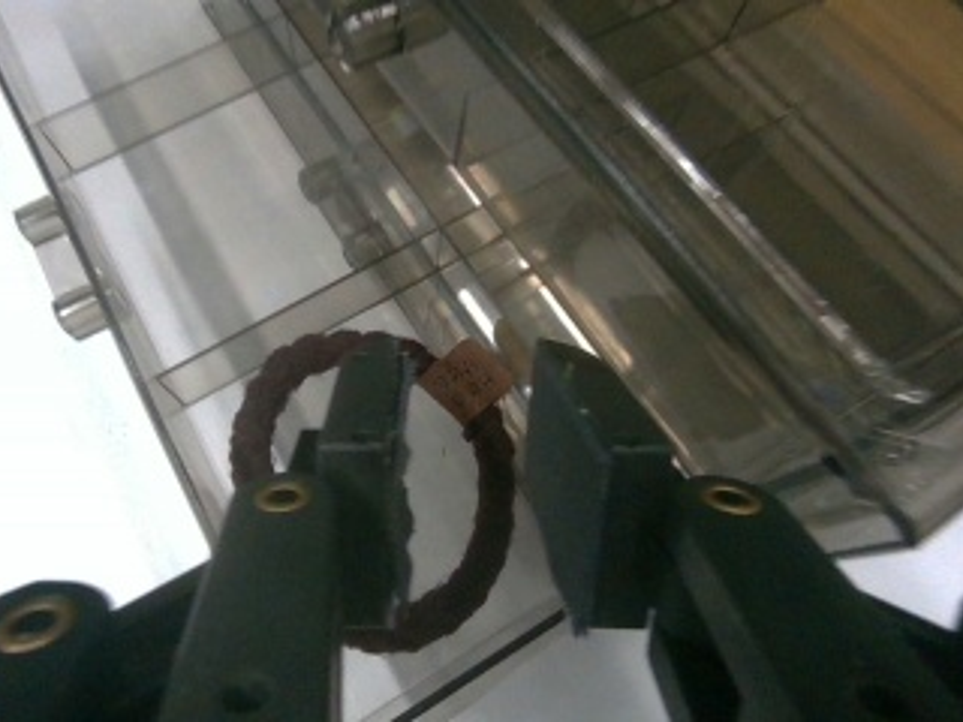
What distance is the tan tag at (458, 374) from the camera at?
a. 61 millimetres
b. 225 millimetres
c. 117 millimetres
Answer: c
